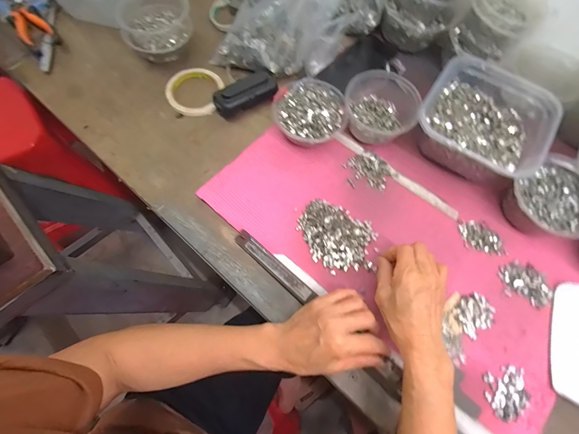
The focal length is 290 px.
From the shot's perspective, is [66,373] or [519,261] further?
[519,261]

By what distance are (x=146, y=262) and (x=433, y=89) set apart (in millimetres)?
1006

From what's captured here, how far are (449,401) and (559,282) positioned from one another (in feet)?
0.854

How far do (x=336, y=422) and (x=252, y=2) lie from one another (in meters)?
1.119

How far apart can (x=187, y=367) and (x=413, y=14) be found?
655 mm

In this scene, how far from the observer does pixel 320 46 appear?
47.4 centimetres

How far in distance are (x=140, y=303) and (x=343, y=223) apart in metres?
0.536

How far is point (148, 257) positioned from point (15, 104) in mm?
566

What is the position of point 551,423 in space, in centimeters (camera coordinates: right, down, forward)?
(31.4, 24.8, 34.8)

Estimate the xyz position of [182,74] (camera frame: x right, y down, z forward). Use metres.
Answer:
(-0.188, -0.252, 0.511)

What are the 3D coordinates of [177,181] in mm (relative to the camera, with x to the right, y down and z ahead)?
(-174, -56, 451)

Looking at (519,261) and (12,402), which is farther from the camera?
(519,261)

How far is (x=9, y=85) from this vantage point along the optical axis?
74.6 centimetres

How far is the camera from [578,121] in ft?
1.705

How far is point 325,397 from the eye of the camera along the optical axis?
37.13 inches

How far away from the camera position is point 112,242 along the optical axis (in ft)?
3.509

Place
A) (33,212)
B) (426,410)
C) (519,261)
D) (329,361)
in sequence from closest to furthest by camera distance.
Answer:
(426,410) → (329,361) → (519,261) → (33,212)

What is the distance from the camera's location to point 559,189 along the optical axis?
0.412 m

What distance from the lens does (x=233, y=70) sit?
532 millimetres

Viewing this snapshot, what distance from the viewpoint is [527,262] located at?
412 millimetres

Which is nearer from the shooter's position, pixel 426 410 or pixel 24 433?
pixel 24 433

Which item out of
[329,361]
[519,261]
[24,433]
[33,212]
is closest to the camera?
[24,433]

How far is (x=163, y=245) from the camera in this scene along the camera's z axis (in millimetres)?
971
